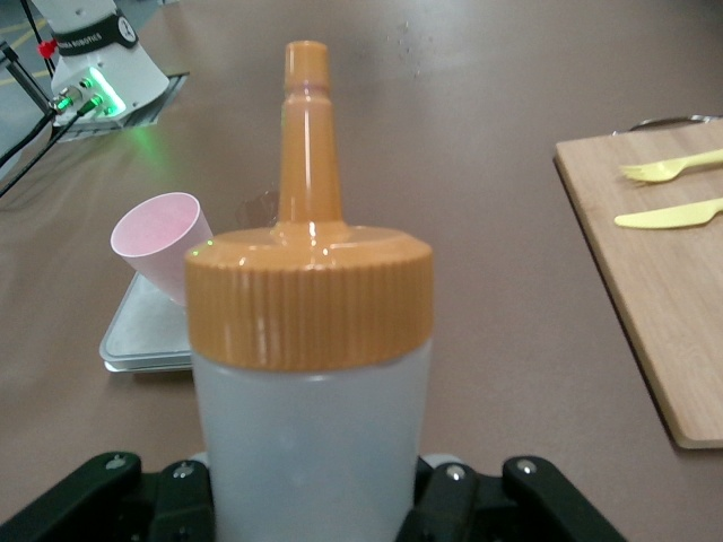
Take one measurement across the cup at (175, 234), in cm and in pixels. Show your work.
Physical size: about 7.2 cm
Edges: (142, 274), (199, 206)
Apparent size = sqrt((199 - 142)^2 + (274 - 206)^2) = 89 px
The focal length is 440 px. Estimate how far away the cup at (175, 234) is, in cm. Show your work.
Distance = focal length * physical size / apparent size = 440 * 7.2 / 89 = 35.6 cm
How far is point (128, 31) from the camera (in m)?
0.765
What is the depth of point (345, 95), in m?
0.691
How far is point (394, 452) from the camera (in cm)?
9.6
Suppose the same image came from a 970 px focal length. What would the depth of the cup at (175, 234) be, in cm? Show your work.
Distance = focal length * physical size / apparent size = 970 * 7.2 / 89 = 78.5 cm
